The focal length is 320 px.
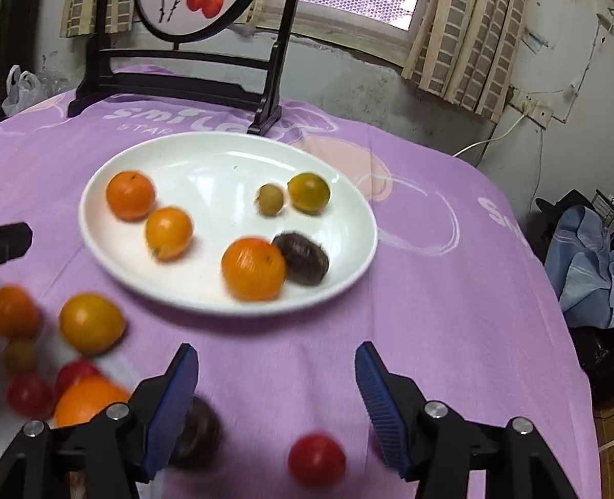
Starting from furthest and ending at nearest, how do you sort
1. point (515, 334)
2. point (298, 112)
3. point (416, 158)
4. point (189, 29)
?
1. point (298, 112)
2. point (416, 158)
3. point (189, 29)
4. point (515, 334)

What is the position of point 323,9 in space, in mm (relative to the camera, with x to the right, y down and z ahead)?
(77, -808, 832)

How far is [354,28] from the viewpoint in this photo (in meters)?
0.847

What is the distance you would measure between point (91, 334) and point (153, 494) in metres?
0.094

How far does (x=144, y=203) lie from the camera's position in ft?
0.752

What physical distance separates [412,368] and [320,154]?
299mm

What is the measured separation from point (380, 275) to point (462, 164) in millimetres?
411

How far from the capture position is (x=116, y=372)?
0.149 m

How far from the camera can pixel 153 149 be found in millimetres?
296

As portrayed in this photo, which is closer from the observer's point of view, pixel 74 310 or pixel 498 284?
pixel 74 310

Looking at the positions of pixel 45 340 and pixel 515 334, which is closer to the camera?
pixel 45 340

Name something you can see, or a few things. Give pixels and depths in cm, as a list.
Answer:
- white plate (348,211): 30.4 cm
- dark passion fruit (300,258): 21.9 cm
- small green fruit (270,198): 28.4 cm

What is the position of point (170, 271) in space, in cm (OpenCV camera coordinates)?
(-9.7, 1.5, 20.9)

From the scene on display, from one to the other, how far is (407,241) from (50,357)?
323 millimetres

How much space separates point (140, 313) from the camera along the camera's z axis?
7.21 inches

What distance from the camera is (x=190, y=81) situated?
0.432m

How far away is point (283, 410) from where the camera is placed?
165 millimetres

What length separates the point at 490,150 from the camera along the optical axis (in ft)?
3.183
